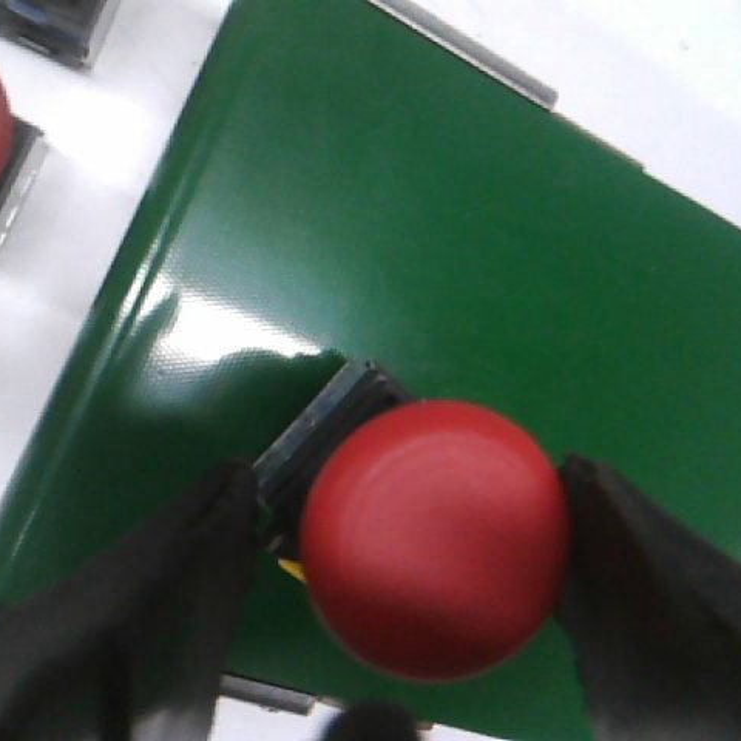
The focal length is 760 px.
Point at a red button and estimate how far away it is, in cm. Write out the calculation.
Position in the image: (437, 521)
Opposite edges: (435, 402), (435, 680)
Size in the image = 680 − 402 = 278 px
True size ≈ 4.0 cm
Distance from the camera = focal length × true size / size in the image = 760 × 4.0 / 278 = 10.9 cm
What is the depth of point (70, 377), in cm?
15.9
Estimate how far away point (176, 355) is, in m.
0.163
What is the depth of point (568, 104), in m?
0.276
